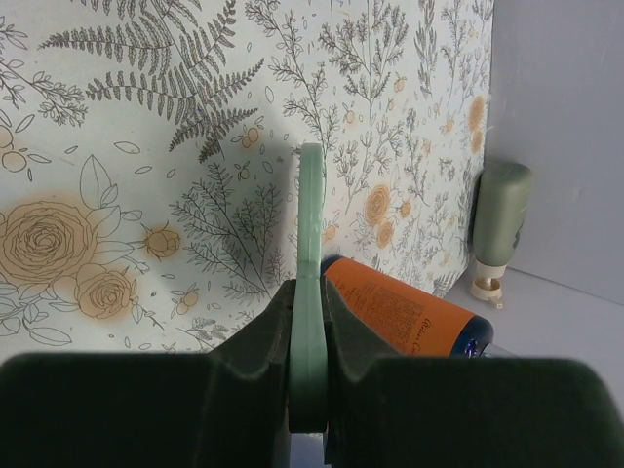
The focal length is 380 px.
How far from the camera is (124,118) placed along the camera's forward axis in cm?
18.0

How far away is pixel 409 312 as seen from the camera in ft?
0.88

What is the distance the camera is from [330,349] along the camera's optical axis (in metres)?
0.09

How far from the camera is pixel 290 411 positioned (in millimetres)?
87

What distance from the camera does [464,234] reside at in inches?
21.81

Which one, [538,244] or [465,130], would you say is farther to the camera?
[538,244]

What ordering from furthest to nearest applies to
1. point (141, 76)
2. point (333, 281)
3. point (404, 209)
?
point (404, 209)
point (333, 281)
point (141, 76)

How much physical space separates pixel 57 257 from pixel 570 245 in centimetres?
62.0

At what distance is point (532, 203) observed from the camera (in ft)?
1.81

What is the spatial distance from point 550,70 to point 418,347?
15.14 inches

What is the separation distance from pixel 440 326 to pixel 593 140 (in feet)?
1.21

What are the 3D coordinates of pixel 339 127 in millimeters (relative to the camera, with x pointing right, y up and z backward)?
(21, 84, -291)

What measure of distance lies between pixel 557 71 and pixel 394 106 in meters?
0.25

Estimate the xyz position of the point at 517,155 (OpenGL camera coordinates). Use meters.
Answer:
(0.284, 0.115, -0.526)

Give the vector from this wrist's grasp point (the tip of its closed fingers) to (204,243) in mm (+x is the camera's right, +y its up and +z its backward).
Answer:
(-65, 16, -86)

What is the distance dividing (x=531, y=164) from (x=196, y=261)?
0.48 meters

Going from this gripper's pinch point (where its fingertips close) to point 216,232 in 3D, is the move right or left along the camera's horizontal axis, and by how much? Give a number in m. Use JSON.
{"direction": "left", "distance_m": 0.058}

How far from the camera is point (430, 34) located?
339 millimetres

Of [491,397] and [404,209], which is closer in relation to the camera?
[491,397]

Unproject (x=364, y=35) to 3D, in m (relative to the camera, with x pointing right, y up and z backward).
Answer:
(0.038, 0.149, -0.279)

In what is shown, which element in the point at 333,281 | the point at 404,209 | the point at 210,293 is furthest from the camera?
the point at 404,209

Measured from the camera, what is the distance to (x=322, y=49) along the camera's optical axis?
25.4 cm

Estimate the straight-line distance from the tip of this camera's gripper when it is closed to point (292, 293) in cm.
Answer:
2.4

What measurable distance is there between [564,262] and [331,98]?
49.1cm

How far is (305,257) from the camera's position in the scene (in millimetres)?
147

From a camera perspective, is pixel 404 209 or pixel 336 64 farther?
pixel 404 209

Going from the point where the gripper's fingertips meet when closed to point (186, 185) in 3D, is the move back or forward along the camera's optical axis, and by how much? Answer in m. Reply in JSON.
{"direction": "forward", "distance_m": 0.065}
